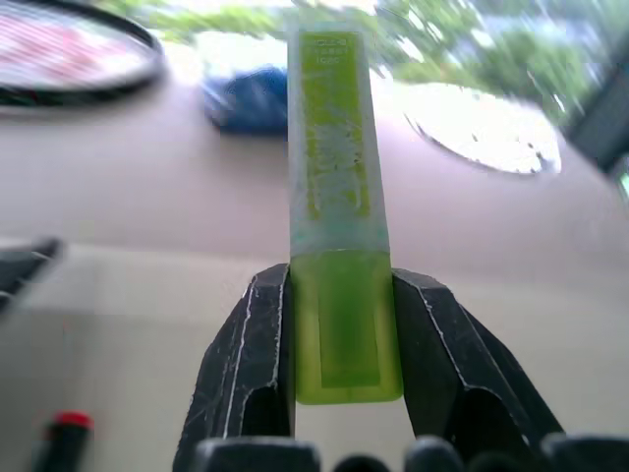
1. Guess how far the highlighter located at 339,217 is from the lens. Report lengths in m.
0.093 meters.
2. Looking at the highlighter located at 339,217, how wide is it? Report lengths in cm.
2.3 centimeters.
